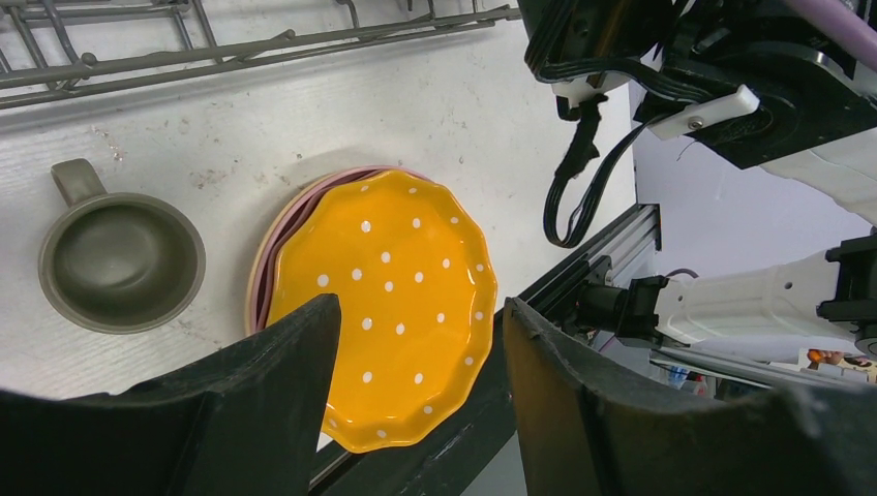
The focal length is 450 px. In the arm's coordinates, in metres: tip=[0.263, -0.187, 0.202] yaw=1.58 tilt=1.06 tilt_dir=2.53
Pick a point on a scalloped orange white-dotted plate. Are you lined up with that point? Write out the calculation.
Scalloped orange white-dotted plate: at (388, 247)
Going straight down, the gripper lands at: (213, 258)
Offset right in the image ≈ 0.107 m
Offset up in the image ≈ 0.004 m
Image right, in the arm's axes = (cos(yaw), sin(yaw)) = (cos(1.58), sin(1.58)) = (-0.009, 1.000)
Image up, in the arm's axes = (-sin(yaw), cos(yaw)) = (-1.000, -0.009)
Move = offset right × image right + offset up × image up = 0.107 × (-0.009, 1.000) + 0.004 × (-1.000, -0.009) = (-0.005, 0.107) m
New position = tip + move = (0.263, -0.187) + (-0.005, 0.107) = (0.258, -0.080) m
Distance to move = √((-0.005)² + 0.107²) = 0.107 m
Lined up (within 0.02 m)? 0.107 ≥ 0.02, so no
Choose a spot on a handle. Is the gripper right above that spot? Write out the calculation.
Handle: at (78, 181)
Going straight down, the gripper lands at: (213, 258)
Offset right in the image ≈ -0.072 m
Offset up in the image ≈ 0.044 m
Image right, in the arm's axes = (cos(yaw), sin(yaw)) = (cos(1.58), sin(1.58)) = (-0.009, 1.000)
Image up, in the arm's axes = (-sin(yaw), cos(yaw)) = (-1.000, -0.009)
Move = offset right × image right + offset up × image up = -0.072 × (-0.009, 1.000) + 0.044 × (-1.000, -0.009) = (-0.043, -0.072) m
New position = tip + move = (0.263, -0.187) + (-0.043, -0.072) = (0.220, -0.259) m
Distance to move = √((-0.043)² + (-0.072)²) = 0.084 m
Lined up (within 0.02 m)? 0.084 ≥ 0.02, so no
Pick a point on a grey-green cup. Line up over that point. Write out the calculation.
Grey-green cup: at (123, 245)
Going straight down, the gripper lands at: (213, 258)
Offset right in the image ≈ -0.050 m
Offset up in the image ≈ 0.011 m
Image right, in the arm's axes = (cos(yaw), sin(yaw)) = (cos(1.58), sin(1.58)) = (-0.009, 1.000)
Image up, in the arm's axes = (-sin(yaw), cos(yaw)) = (-1.000, -0.009)
Move = offset right × image right + offset up × image up = -0.050 × (-0.009, 1.000) + 0.011 × (-1.000, -0.009) = (-0.011, -0.050) m
New position = tip + move = (0.263, -0.187) + (-0.011, -0.050) = (0.252, -0.237) m
Distance to move = √((-0.011)² + (-0.050)²) = 0.051 m
Lined up already (within 0.02 m)? 0.051 ≥ 0.02, so no
